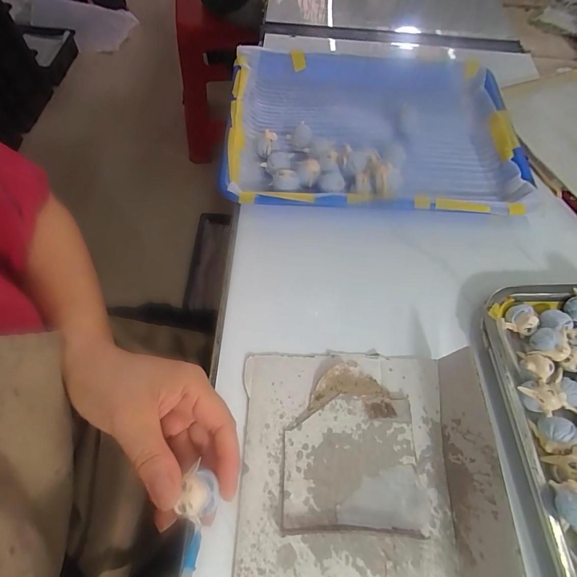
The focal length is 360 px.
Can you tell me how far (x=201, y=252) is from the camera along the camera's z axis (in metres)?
1.221

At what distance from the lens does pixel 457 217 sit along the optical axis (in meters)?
0.369

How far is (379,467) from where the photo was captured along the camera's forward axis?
0.274 m

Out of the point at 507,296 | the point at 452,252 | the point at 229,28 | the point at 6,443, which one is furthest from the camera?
the point at 229,28

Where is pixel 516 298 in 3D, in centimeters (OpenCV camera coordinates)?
(21.2, 1.0, 33.4)

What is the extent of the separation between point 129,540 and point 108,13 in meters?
2.228

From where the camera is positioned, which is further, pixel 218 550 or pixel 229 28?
pixel 229 28

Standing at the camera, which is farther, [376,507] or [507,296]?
[507,296]

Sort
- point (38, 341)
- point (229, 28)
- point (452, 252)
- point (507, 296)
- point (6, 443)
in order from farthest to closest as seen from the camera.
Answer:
1. point (229, 28)
2. point (452, 252)
3. point (507, 296)
4. point (38, 341)
5. point (6, 443)

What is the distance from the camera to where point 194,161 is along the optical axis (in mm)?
1730

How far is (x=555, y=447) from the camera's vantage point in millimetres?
273

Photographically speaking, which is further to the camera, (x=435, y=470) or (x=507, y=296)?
(x=507, y=296)

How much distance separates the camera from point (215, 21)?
121.7 cm

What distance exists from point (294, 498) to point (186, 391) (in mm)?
114

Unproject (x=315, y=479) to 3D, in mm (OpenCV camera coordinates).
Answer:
(20, 142, 267)

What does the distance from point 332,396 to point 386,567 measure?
118 mm

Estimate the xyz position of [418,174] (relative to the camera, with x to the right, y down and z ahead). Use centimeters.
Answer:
(14.8, -13.0, 40.9)

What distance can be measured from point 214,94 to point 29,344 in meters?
1.543

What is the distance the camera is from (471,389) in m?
0.267

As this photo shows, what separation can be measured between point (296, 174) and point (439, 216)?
0.155 metres

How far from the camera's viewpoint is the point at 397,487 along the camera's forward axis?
267 millimetres

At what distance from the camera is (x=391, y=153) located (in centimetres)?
39.1

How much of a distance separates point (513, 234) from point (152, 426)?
36.8 centimetres
